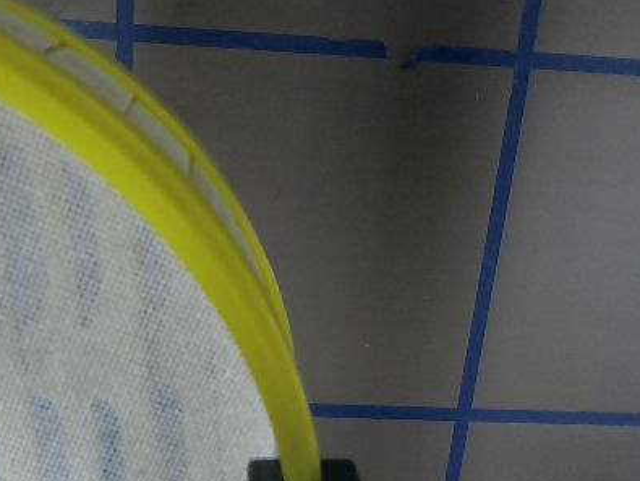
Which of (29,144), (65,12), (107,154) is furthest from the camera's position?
(65,12)

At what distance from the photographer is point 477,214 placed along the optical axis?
483 mm

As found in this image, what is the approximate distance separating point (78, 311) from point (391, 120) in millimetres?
308

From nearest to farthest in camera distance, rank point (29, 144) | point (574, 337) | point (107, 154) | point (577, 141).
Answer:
point (107, 154)
point (29, 144)
point (577, 141)
point (574, 337)

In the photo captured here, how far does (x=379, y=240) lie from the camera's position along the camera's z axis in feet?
1.571

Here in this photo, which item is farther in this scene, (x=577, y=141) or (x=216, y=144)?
(x=577, y=141)

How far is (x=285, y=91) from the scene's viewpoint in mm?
443

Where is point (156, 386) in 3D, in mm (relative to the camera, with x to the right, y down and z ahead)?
(-41, 36, 184)

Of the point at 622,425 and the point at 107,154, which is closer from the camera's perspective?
the point at 107,154

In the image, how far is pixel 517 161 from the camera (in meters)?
0.476

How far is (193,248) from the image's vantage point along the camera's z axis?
0.426 ft

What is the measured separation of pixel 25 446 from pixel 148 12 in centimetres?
29.1

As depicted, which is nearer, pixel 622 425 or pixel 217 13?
pixel 217 13

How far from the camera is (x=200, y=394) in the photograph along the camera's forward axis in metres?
0.181

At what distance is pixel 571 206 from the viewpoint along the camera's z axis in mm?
491

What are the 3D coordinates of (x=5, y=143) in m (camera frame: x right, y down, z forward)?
(-0.071, -0.022, 0.164)

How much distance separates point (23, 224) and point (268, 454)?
79mm

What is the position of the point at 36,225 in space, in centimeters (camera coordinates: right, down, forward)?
(-6.7, -0.3, 17.3)

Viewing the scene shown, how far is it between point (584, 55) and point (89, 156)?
0.405 metres

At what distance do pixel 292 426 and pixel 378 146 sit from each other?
336mm

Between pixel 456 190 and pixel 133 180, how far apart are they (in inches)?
14.66

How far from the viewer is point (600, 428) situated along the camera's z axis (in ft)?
1.783

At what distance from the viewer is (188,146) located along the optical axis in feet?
0.464
